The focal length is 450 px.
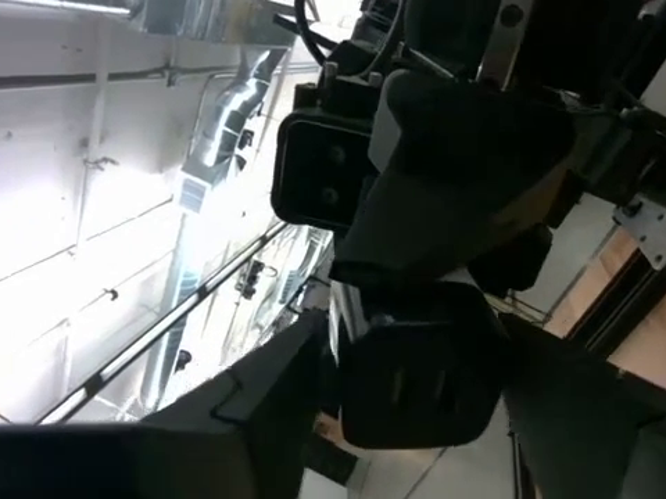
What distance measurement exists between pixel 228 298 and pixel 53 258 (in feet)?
6.88

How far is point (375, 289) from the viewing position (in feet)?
0.28

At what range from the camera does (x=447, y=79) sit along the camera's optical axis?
0.417 feet

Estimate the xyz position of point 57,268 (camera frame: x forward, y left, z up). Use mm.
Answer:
(3058, 1786, -123)

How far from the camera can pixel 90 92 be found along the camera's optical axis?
2690 millimetres

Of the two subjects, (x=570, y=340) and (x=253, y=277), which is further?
(x=253, y=277)

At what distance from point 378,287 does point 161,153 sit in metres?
3.72

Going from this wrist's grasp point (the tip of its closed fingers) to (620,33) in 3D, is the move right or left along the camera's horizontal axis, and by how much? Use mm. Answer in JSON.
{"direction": "right", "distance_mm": 69}

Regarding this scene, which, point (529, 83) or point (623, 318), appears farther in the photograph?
point (623, 318)

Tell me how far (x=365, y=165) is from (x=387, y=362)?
0.11 meters

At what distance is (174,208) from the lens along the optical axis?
3.96 metres

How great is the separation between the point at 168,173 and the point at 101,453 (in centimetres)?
392.4

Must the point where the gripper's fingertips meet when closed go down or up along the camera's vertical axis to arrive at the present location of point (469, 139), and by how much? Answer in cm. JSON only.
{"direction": "up", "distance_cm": 5.0}

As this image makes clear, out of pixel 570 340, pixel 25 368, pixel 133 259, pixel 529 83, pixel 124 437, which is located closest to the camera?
pixel 124 437

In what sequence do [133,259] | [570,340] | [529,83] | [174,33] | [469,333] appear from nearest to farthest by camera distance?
[469,333] → [529,83] → [570,340] → [174,33] → [133,259]

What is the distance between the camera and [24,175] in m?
2.54

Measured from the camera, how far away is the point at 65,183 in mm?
2833

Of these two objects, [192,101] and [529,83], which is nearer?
[529,83]

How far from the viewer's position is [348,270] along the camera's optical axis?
0.278 feet

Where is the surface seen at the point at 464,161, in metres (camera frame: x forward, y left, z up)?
(0.114, -0.034, 0.023)

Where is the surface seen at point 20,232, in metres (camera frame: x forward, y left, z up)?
(2.686, 1.772, 0.098)

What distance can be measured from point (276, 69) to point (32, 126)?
2076 mm

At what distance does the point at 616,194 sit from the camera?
42.1 cm

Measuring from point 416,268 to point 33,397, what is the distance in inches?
160.19

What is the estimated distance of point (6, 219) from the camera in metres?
2.57

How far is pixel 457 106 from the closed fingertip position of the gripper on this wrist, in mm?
64

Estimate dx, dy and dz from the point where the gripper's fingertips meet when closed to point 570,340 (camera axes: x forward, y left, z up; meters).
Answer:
(0.458, -0.295, -0.100)
